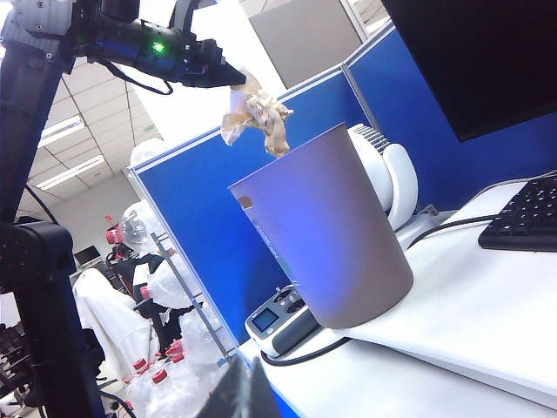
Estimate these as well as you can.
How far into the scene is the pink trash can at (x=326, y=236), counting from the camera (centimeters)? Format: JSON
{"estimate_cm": 52.2}
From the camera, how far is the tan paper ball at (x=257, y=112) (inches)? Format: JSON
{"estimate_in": 22.2}
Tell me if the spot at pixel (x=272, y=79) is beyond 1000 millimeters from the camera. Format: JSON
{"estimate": true}
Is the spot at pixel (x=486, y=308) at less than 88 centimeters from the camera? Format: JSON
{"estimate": true}
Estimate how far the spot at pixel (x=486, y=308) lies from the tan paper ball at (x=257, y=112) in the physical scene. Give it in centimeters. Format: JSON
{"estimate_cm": 38.1}
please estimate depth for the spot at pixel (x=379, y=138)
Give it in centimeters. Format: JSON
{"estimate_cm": 81.8}
